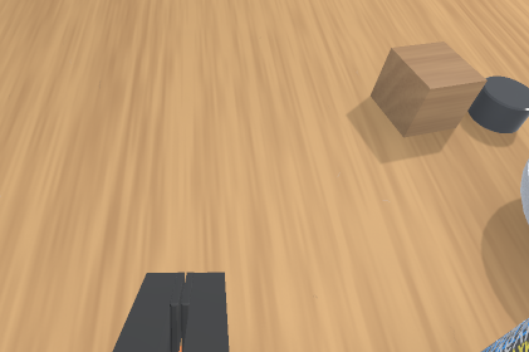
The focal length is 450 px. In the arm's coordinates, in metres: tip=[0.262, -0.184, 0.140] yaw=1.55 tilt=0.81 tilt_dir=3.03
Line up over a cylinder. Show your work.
Cylinder: at (503, 104)
Where the gripper would land if lowered vertically: (181, 340)
Gap right in the picture ≈ 0.180 m
Gap up in the picture ≈ 0.128 m
Picture right, in the arm's axes = (cos(yaw), sin(yaw)) = (cos(1.55), sin(1.55)) = (0.021, 1.000)
Picture up, in the arm's axes = (-sin(yaw), cos(yaw)) = (-1.000, 0.021)
Move = gap right × picture right + gap up × picture up = 0.180 × (0.021, 1.000) + 0.128 × (-1.000, 0.021) = (-0.124, 0.183) m
Goal = tip + move = (0.262, -0.184) + (-0.124, 0.183) = (0.138, -0.001) m
Length of the move = √((-0.124)² + 0.183²) = 0.221 m
Already lined up (within 0.02 m)? 0.221 ≥ 0.02, so no
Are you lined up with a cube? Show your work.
Cube: at (426, 88)
Where the gripper would land if lowered vertically: (181, 340)
Gap right in the picture ≈ 0.125 m
Gap up in the picture ≈ 0.119 m
Picture right, in the arm's axes = (cos(yaw), sin(yaw)) = (cos(1.55), sin(1.55)) = (0.021, 1.000)
Picture up, in the arm's axes = (-sin(yaw), cos(yaw)) = (-1.000, 0.021)
Move = gap right × picture right + gap up × picture up = 0.125 × (0.021, 1.000) + 0.119 × (-1.000, 0.021) = (-0.116, 0.127) m
Goal = tip + move = (0.262, -0.184) + (-0.116, 0.127) = (0.146, -0.057) m
Length of the move = √((-0.116)² + 0.127²) = 0.172 m
Lined up (within 0.02 m)? 0.172 ≥ 0.02, so no
